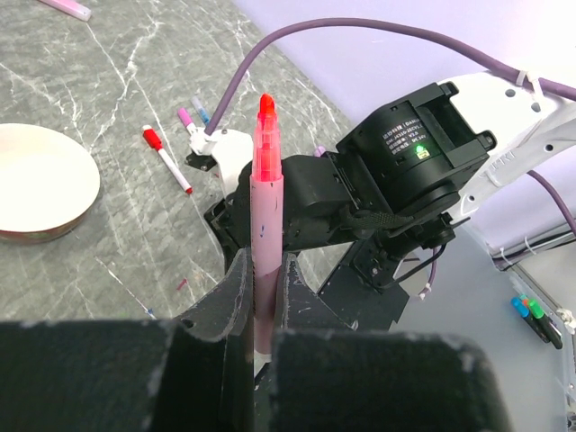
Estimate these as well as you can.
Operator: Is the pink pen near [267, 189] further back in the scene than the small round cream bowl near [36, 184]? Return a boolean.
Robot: False
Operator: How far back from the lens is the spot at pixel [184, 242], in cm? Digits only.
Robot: 42.2
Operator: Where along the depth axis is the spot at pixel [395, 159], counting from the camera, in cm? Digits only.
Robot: 23.2
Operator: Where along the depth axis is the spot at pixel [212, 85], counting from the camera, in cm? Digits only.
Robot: 60.1
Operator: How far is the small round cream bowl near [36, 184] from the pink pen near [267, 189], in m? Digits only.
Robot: 0.343
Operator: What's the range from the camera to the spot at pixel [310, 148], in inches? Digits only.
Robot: 25.6
